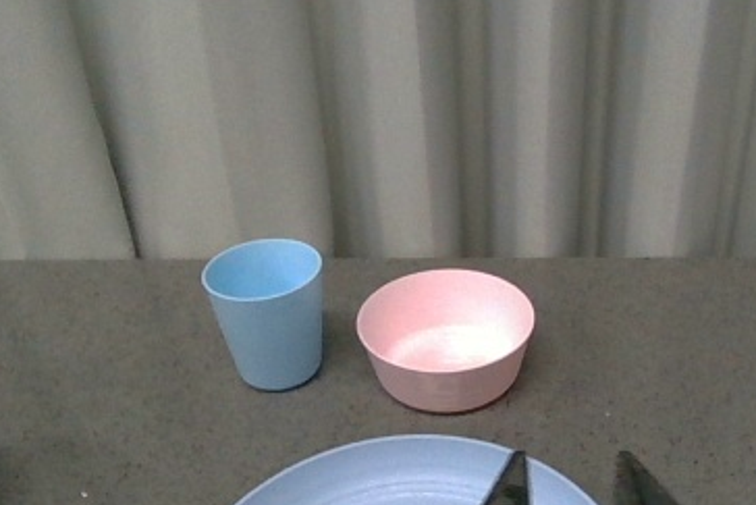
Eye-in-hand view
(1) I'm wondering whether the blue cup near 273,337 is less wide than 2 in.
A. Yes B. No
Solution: B
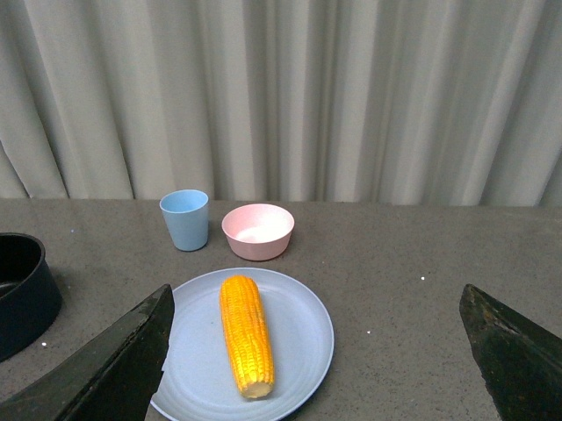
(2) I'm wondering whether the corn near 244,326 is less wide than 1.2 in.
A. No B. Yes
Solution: A
